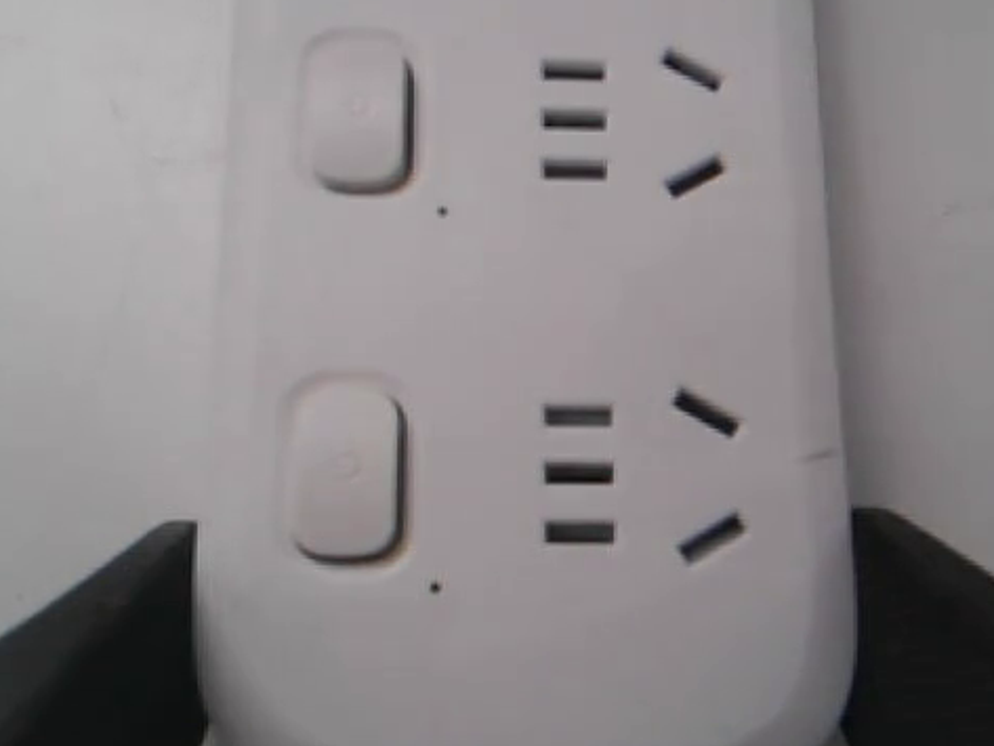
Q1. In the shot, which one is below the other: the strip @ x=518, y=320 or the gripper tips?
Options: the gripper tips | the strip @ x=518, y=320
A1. the gripper tips

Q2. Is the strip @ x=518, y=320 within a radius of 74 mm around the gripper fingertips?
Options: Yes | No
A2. Yes

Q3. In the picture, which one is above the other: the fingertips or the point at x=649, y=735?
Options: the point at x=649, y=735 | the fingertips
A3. the fingertips

